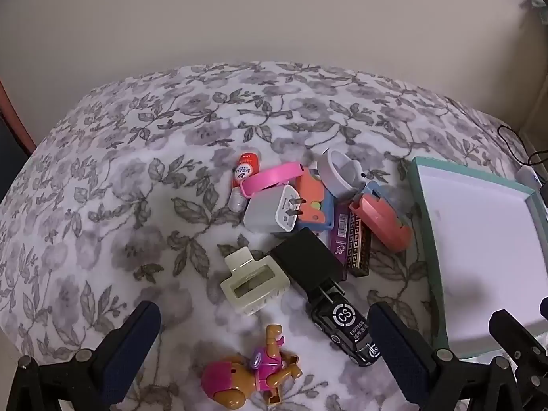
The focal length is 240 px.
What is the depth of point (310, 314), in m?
0.203
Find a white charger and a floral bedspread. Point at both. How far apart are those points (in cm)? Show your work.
White charger: pixel (274, 208), depth: about 21.2 cm
Floral bedspread: pixel (115, 216), depth: about 27.3 cm
Offset across the image: about 20.0 cm
Depth offset = 27.3 - 21.2 = 6.1 cm
Total distance = sqrt(offset across the image^2 + depth offset^2) = sqrt(20.0^2 + 6.1^2) = 20.9 cm
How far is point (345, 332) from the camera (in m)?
0.169
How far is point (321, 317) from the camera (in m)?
0.183
